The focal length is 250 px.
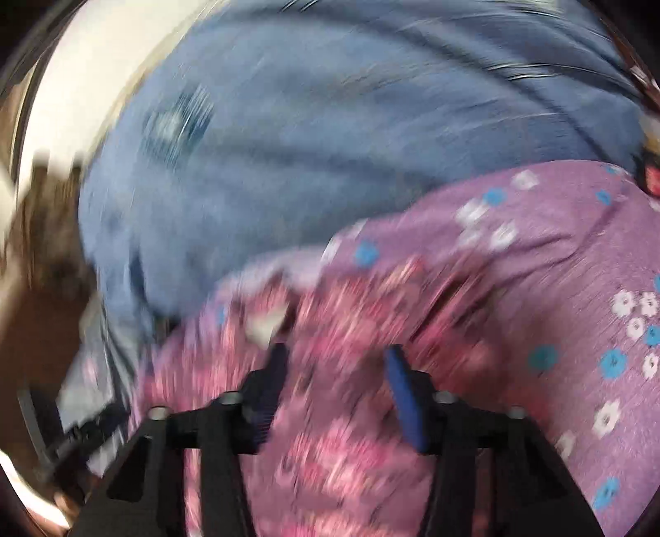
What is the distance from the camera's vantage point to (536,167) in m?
0.176

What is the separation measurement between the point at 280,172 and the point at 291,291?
0.463 ft

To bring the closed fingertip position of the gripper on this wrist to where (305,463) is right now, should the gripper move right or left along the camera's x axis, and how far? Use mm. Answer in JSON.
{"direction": "left", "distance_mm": 24}

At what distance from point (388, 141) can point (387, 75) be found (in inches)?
3.00

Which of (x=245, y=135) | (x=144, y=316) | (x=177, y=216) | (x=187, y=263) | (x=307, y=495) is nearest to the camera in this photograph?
(x=307, y=495)

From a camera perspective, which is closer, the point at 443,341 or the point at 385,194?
the point at 443,341

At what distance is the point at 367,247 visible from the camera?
25.5 cm

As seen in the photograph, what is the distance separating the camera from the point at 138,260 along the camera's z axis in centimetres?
40.2

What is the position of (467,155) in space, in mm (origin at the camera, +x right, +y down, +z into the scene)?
(139, -134, 216)

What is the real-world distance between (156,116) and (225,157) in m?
0.167

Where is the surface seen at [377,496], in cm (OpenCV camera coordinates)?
(2.8, 14.3, 12.3)

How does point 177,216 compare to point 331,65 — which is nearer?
point 331,65

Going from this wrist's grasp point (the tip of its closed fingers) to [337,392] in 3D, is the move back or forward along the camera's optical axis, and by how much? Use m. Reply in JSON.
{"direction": "forward", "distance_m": 0.049}

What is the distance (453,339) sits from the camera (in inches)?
6.40

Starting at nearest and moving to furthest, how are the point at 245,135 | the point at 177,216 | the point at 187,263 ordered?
the point at 245,135, the point at 177,216, the point at 187,263

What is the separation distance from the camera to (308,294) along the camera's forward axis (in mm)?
277

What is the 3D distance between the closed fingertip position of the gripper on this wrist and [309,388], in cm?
8.6

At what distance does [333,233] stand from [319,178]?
0.068 metres

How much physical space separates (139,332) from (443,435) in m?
0.616

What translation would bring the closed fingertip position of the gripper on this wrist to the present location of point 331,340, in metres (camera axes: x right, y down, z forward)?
(-0.004, 0.015, 0.092)

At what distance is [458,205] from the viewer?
20.6 centimetres

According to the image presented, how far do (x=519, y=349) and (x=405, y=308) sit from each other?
0.320 feet

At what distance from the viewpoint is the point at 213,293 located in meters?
0.391

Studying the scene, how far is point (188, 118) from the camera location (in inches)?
9.81

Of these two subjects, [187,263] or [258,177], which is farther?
[187,263]

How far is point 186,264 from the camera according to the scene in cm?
37.1

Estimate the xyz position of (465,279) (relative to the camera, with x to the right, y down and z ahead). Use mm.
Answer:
(105, -3, 185)
